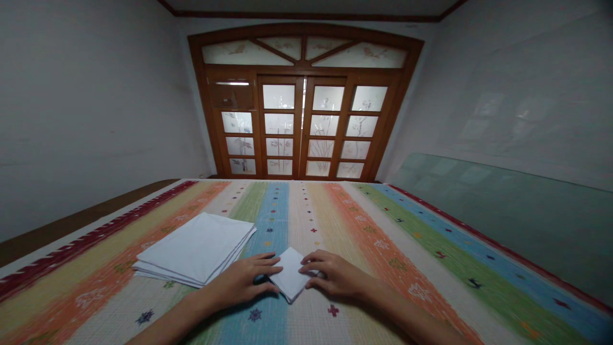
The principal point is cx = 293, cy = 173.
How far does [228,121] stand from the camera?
2152 mm

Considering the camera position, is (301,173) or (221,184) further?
(301,173)

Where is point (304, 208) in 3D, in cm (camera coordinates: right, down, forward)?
(4.7, 20.2, 64.5)

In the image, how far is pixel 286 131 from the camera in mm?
2192

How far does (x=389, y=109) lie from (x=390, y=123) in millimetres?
258

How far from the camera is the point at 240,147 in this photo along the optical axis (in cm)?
235.2

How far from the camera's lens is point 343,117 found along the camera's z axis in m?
2.088

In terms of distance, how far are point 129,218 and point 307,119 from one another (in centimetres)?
214.2

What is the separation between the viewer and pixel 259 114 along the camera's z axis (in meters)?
2.045

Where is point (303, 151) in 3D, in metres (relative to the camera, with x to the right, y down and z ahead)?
(0.162, -0.466, 2.350)

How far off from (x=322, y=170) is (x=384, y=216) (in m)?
2.007

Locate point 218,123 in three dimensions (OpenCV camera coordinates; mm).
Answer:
(-1079, -957, 2139)

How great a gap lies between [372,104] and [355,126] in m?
0.384

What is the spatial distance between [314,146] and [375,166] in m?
1.132

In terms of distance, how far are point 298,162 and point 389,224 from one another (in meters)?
1.969

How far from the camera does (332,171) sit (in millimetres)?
2596

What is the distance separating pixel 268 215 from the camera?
22.88 inches

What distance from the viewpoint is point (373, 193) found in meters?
0.824

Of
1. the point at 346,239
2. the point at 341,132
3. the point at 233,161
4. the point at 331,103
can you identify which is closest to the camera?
the point at 346,239

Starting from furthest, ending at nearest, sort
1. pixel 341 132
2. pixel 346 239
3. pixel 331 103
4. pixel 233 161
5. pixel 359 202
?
pixel 233 161 > pixel 341 132 > pixel 331 103 > pixel 359 202 > pixel 346 239

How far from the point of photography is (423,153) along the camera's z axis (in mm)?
1968

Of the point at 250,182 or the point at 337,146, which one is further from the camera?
the point at 337,146

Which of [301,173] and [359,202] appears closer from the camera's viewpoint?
[359,202]
